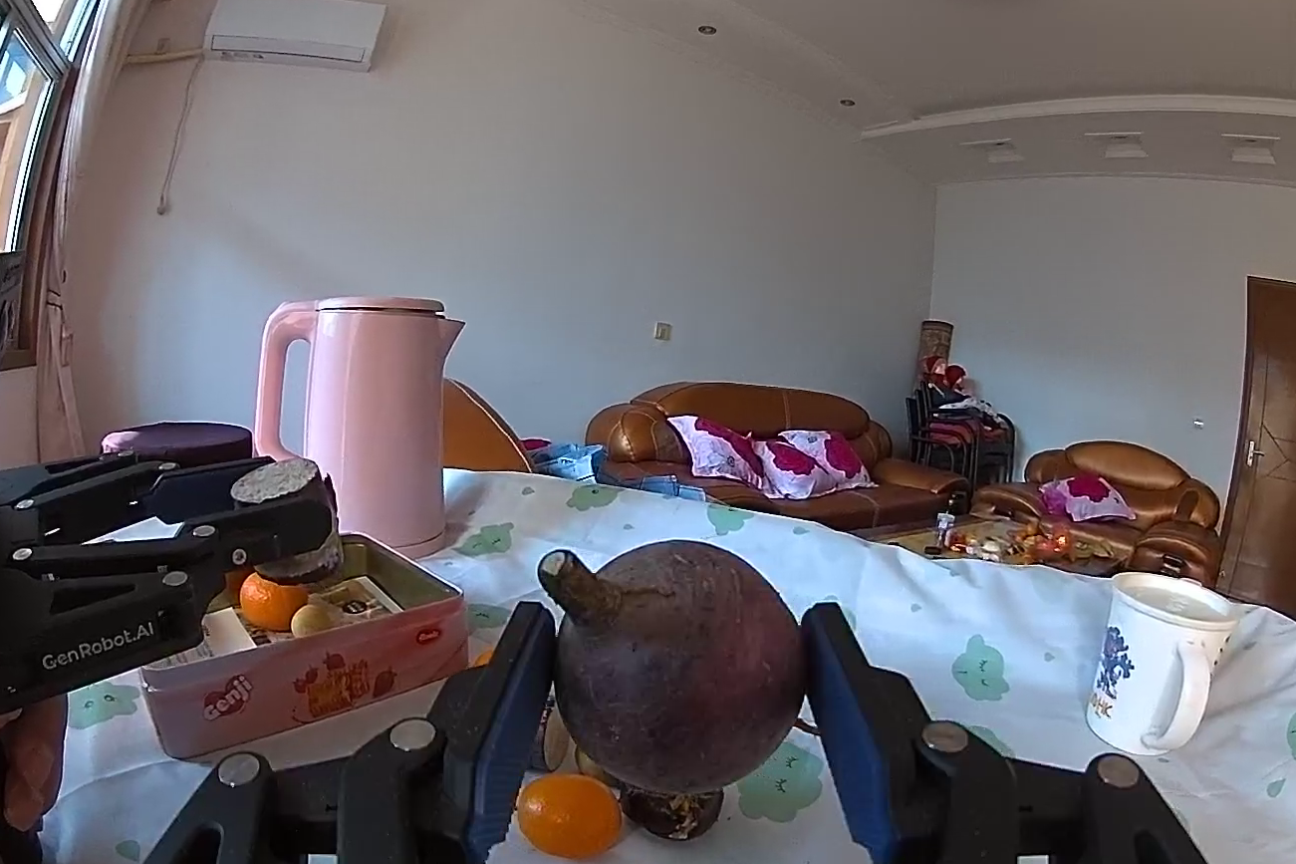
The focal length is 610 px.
Of the dark purple fruit located at (679, 655) and the white mug located at (1166, 633), the shallower in depth is the dark purple fruit.
The dark purple fruit located at (679, 655) is approximately 4 cm in width.
A straight line from the white mug located at (1166, 633) to the dark purple fruit located at (679, 655) would be 33 cm long.
